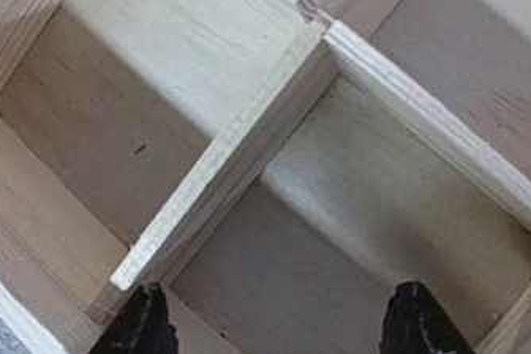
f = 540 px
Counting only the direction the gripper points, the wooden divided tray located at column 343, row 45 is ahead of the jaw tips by 0.034 m.
